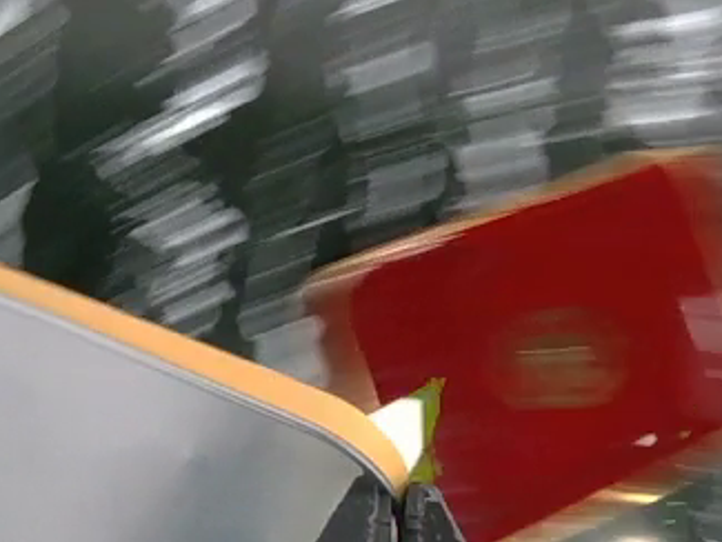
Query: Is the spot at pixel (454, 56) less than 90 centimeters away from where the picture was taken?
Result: Yes
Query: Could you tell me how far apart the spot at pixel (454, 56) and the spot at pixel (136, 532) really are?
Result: 38.0 centimeters
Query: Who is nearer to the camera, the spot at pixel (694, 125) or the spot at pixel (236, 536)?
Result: The spot at pixel (236, 536)
